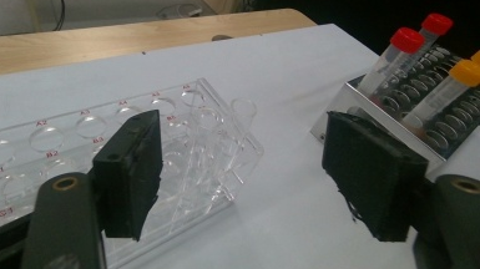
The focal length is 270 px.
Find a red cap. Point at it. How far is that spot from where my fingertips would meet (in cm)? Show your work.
Where the fingertips would meet: at (239, 130), depth ≈ 11.2 cm
Red cap: at (407, 40), depth ≈ 20.9 cm
Forward = object depth - fingertip depth = 20.9 - 11.2 = 9.7 cm
Right of the fingertips ≈ 14.0 cm
Down from the fingertips ≈ -6.9 cm
Distance = √(forward² + right² + down²) = √(9.7² + 14.0² + (-6.9)²) = 18.4 cm
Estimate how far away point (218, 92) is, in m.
0.320
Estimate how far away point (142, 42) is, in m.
0.388
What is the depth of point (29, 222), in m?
0.063
